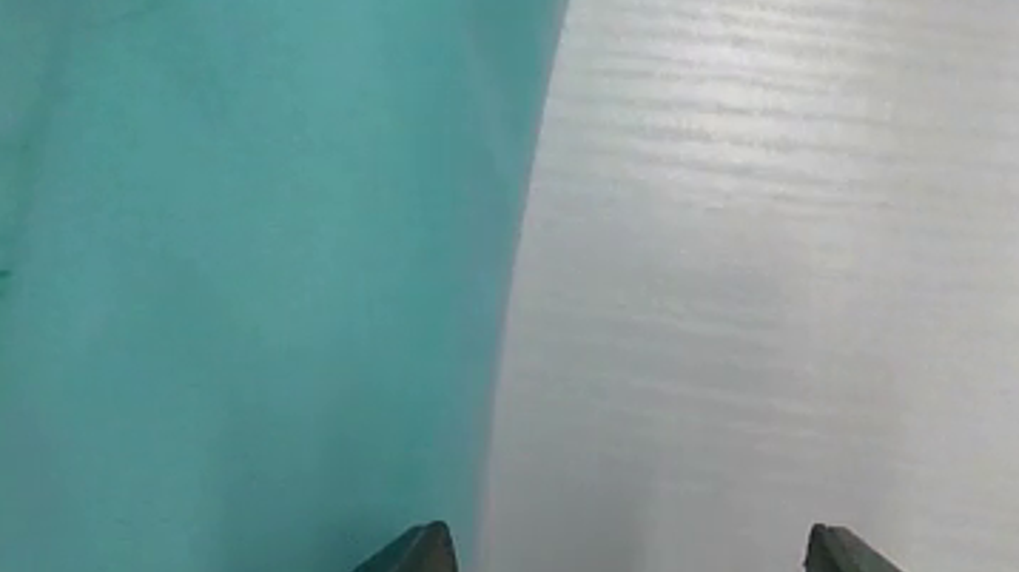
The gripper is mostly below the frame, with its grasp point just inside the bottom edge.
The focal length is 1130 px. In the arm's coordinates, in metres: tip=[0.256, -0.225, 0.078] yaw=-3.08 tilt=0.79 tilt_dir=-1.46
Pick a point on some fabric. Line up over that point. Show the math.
Fabric: pixel (140, 38)
Where the gripper would land: (641, 486)
Offset right in the image: about -0.077 m
Offset up in the image: about 0.076 m
Image right, in the arm's axes = (cos(yaw), sin(yaw)) = (cos(-3.08), sin(-3.08)) = (-0.998, -0.062)
Image up, in the arm's axes = (-sin(yaw), cos(yaw)) = (0.062, -0.998)
Move = offset right * image right + offset up * image up = -0.077 * (-0.998, -0.062) + 0.076 * (0.062, -0.998) = (0.082, -0.071) m
Target = tip + move = (0.256, -0.225) + (0.082, -0.071) = (0.338, -0.296) m
Length of the move = sqrt(0.082^2 + (-0.071)^2) = 0.108 m
Lined up already (within 0.02 m)? 0.108 >= 0.02, so no
